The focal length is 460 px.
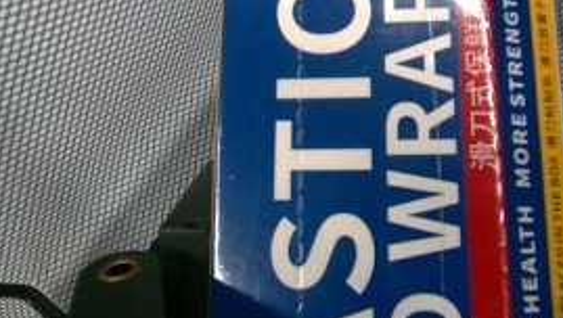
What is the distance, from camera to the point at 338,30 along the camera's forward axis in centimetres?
6.4

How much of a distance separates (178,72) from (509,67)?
9.09 inches

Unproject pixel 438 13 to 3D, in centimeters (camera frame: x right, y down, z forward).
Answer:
(2.2, -2.1, 6.2)

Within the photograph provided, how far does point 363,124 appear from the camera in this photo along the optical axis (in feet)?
0.202

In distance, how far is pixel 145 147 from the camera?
0.260 metres

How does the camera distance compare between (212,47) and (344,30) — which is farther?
(212,47)

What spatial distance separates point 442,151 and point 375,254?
0.016 metres

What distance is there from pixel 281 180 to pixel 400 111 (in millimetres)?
19

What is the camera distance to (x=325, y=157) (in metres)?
0.062

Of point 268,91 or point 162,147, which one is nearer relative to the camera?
point 268,91

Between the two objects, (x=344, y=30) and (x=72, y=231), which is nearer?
(x=344, y=30)

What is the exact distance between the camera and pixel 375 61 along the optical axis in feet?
0.205

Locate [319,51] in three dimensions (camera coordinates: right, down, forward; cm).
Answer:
(0.5, -1.5, 6.4)

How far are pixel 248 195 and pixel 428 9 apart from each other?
3.6cm

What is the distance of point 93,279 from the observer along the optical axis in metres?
0.065

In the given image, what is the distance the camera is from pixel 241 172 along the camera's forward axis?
63mm

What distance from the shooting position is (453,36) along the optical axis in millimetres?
61

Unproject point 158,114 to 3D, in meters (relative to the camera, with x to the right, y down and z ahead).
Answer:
(-0.068, -0.025, 0.264)

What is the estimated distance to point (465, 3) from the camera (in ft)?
0.201

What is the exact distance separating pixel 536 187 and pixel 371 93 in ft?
0.084
